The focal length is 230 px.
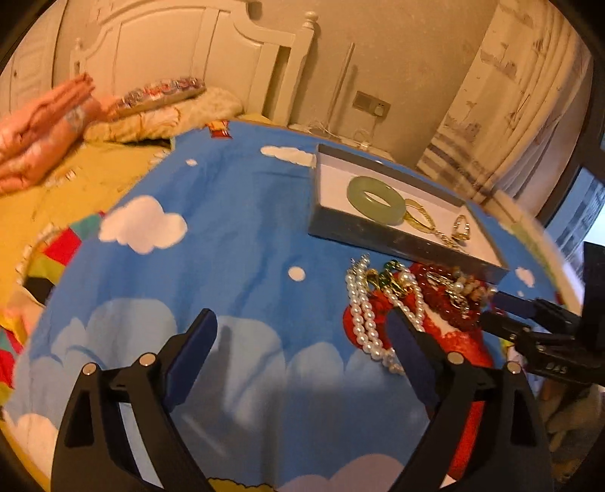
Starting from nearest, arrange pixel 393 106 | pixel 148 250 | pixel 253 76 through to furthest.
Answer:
1. pixel 148 250
2. pixel 253 76
3. pixel 393 106

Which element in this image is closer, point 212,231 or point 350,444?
point 350,444

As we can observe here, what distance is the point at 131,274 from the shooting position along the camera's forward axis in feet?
0.422

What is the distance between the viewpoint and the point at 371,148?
101.1 cm

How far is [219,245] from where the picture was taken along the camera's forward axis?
0.564 feet

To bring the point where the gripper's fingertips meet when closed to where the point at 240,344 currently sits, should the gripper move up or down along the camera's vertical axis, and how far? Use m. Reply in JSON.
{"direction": "down", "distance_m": 0.021}

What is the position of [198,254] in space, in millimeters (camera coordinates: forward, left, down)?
(160, 76, 4)

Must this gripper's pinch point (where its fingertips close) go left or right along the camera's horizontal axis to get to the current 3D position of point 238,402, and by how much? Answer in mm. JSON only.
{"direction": "left", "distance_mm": 33}

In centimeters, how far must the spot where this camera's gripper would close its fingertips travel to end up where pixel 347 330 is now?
4.2

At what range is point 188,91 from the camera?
2.085ft

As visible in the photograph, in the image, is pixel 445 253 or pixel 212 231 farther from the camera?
pixel 445 253

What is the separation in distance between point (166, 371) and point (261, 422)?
0.209 ft

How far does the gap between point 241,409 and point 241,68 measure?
1146 millimetres

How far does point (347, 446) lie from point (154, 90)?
3.239 feet

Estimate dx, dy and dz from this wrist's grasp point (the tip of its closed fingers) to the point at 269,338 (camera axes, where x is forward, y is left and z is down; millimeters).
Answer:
(2, 19, 19)

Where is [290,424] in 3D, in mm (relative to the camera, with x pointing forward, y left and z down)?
(98, 6, 93)

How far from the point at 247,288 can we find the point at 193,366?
0.254 ft

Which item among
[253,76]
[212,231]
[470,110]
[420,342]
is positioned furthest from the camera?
[253,76]

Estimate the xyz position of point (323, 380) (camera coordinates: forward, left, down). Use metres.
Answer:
(0.122, -0.013, 0.077)

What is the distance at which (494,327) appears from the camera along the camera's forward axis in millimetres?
140

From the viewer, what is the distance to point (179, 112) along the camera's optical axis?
1.962ft

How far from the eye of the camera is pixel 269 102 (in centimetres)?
91.8

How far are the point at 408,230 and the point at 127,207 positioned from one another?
30.0cm

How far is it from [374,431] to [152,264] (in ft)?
0.599

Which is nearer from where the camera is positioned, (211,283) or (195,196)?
(211,283)

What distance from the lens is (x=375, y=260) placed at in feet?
0.689

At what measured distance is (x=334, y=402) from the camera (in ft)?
0.371
